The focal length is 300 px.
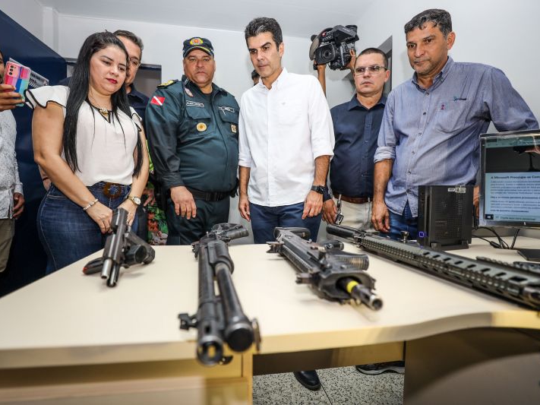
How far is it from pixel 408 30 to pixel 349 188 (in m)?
1.15

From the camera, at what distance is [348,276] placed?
28.5 inches

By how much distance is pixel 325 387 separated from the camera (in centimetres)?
180

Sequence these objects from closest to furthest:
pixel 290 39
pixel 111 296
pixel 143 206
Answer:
1. pixel 111 296
2. pixel 143 206
3. pixel 290 39

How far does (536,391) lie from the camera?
2.66 ft

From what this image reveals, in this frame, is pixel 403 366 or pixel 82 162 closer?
pixel 82 162

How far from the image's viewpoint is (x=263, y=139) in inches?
80.2

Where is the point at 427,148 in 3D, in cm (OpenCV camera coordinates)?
(93, -32, 179)

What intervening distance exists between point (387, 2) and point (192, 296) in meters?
3.72

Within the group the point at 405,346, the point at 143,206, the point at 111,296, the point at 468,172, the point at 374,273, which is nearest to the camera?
the point at 111,296

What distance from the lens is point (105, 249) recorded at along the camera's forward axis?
87 centimetres

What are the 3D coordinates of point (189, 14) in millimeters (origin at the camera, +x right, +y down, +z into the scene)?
(-982, -2280, 3619)

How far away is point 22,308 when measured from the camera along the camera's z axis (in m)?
0.68

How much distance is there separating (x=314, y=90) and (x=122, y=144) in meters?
1.25

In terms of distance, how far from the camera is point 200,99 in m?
2.19

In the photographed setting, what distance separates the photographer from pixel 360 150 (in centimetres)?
245

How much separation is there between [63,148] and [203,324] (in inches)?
52.6

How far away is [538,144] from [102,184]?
1.93 meters

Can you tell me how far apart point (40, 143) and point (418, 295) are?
1.65 meters

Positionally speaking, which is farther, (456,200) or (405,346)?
(456,200)

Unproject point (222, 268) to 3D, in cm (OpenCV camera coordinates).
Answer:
(-13, 17, 78)

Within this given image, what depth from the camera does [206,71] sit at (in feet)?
7.12
